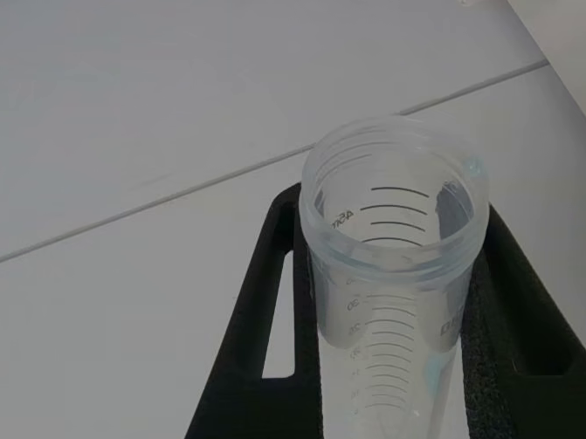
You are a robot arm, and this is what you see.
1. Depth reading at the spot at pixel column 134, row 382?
About 14.8 in.
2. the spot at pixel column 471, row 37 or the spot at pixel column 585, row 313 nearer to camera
The spot at pixel column 585, row 313.
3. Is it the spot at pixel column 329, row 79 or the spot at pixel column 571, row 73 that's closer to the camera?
The spot at pixel column 571, row 73.
